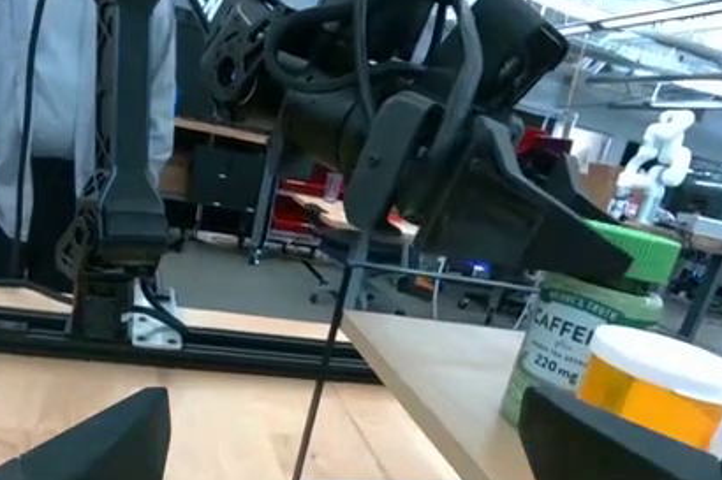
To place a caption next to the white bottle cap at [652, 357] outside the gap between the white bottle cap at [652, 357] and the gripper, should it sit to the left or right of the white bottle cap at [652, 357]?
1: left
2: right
2
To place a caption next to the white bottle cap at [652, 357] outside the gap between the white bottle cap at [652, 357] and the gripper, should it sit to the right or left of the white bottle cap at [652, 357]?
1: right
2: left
1
